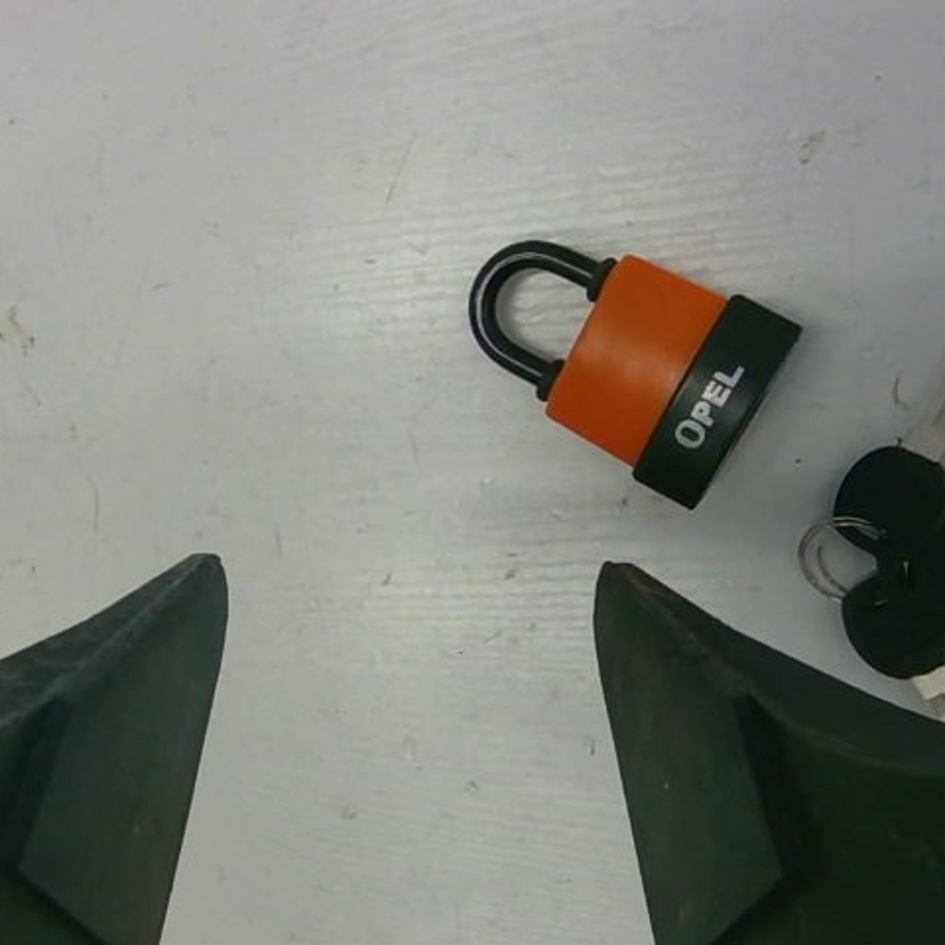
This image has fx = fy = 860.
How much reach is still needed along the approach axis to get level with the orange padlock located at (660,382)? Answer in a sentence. Along where the gripper points, the separation between its tips and the orange padlock located at (660,382) is 5 centimetres.
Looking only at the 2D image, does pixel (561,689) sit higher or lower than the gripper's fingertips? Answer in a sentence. In the 2D image, pixel (561,689) appears lower than the gripper's fingertips.
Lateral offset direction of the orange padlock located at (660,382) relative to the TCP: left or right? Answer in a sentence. To grasp the orange padlock located at (660,382), the jaws have to slide right.
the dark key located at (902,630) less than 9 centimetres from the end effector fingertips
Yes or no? No.
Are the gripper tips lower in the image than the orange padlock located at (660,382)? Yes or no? Yes.
